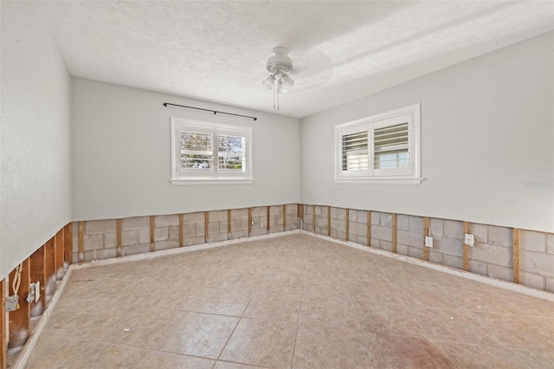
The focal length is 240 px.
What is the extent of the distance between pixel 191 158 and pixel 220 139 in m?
0.67

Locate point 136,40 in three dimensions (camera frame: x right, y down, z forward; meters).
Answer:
(-1.50, -1.54, 2.53)

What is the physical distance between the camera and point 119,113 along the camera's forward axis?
12.0 feet

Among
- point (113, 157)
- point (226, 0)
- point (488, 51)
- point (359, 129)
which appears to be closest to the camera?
point (226, 0)

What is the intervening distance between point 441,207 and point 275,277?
2444 mm

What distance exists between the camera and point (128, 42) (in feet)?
8.46

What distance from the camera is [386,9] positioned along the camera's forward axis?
208 cm

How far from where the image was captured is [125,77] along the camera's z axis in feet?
11.2

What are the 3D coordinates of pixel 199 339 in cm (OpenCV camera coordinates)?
(-59, 119, 182)

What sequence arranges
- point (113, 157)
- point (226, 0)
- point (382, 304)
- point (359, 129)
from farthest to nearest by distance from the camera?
point (359, 129) → point (113, 157) → point (382, 304) → point (226, 0)

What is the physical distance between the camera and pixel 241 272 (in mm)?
3215

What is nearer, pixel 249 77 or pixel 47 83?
pixel 47 83

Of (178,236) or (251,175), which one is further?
(251,175)

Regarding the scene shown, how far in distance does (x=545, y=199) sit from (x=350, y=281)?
85.8 inches

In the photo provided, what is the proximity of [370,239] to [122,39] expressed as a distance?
4466mm

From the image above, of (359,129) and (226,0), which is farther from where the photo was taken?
(359,129)

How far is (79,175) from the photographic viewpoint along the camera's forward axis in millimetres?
3373

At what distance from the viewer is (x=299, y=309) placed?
225cm

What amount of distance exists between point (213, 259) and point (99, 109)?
2.81m

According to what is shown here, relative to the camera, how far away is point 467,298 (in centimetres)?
245

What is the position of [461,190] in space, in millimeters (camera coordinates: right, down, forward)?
(2386, 73, 3064)

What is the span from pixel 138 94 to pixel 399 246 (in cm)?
481

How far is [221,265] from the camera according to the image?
3.48 m
